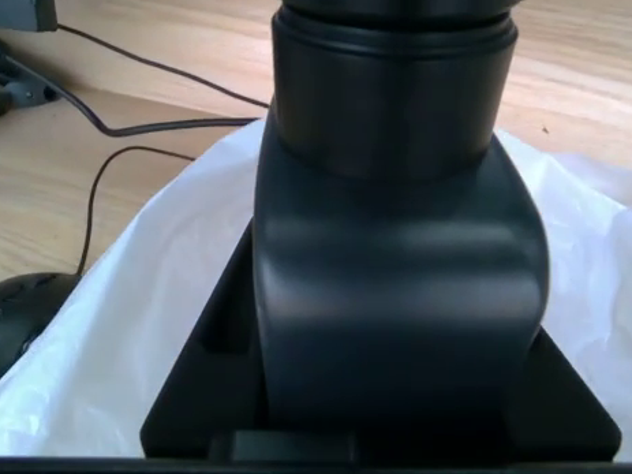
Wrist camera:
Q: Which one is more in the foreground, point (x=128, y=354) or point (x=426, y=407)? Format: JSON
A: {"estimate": "point (x=426, y=407)"}
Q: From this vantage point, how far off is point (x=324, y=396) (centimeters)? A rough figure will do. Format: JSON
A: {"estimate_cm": 7}
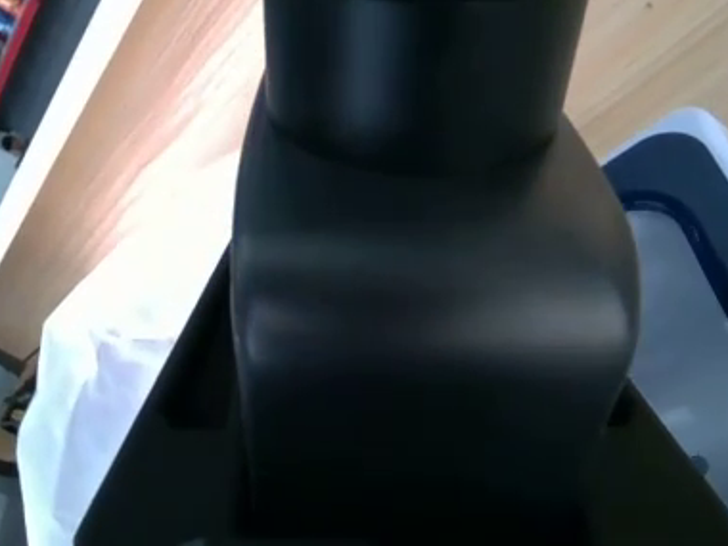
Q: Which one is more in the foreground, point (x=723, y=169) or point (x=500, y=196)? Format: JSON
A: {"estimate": "point (x=500, y=196)"}
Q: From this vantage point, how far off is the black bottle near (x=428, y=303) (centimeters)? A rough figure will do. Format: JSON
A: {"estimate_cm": 6}
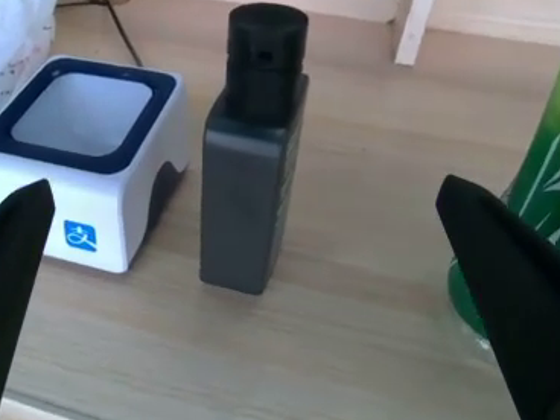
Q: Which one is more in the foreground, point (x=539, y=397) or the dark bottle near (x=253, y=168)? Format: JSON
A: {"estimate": "point (x=539, y=397)"}
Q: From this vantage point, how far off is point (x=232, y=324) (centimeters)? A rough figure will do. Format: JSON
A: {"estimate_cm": 26}
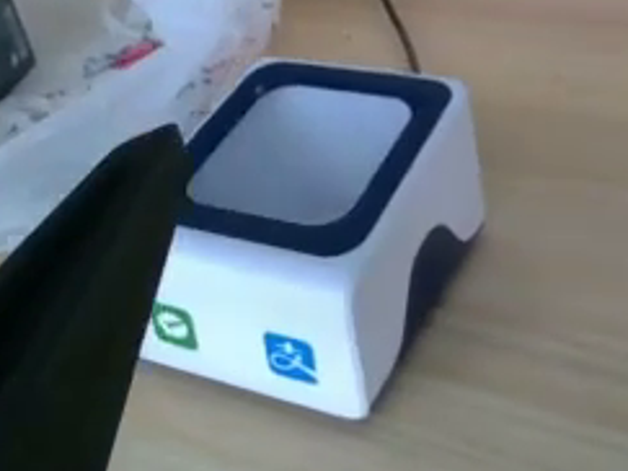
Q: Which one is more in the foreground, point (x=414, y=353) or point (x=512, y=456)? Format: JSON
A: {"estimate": "point (x=512, y=456)"}
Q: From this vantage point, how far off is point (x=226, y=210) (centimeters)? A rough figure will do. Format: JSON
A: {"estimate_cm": 29}
